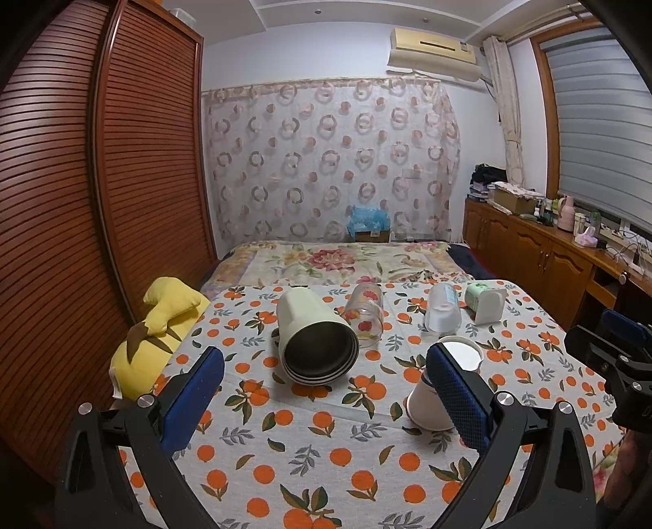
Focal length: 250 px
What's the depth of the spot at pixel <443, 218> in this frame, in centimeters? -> 212.2 centimeters, roughly.
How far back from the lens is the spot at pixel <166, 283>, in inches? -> Around 23.1 inches.
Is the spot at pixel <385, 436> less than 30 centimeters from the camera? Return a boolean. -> true
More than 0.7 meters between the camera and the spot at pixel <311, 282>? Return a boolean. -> true
